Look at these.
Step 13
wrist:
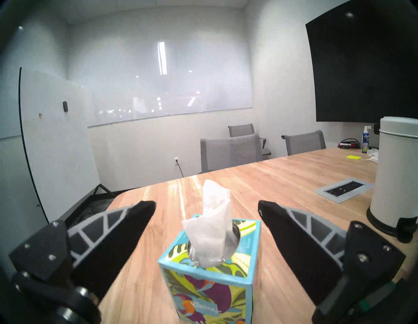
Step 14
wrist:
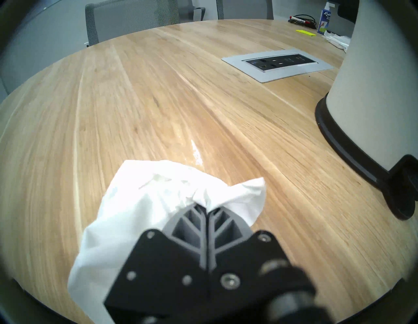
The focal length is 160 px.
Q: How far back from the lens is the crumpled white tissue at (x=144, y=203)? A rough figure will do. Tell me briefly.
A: Somewhere near 12 cm.
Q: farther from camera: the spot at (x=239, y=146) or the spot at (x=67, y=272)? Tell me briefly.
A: The spot at (x=239, y=146), by depth.
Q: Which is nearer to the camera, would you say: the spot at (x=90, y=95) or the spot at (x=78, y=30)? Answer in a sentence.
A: That would be the spot at (x=90, y=95).
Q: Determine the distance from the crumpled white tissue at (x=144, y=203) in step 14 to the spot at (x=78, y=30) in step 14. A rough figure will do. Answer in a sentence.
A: It comes to 249 cm.
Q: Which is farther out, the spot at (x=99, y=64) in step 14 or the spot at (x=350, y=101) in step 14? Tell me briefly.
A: The spot at (x=99, y=64) in step 14, I'd say.
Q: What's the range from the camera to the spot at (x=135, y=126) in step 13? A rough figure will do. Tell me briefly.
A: 244 cm or so.
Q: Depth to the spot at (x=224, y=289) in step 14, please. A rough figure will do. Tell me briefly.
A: Maybe 5 cm.
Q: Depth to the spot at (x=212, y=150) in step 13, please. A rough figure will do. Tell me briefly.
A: 120 cm from the camera.
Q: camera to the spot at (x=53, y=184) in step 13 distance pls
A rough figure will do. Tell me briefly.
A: Somewhere near 133 cm.
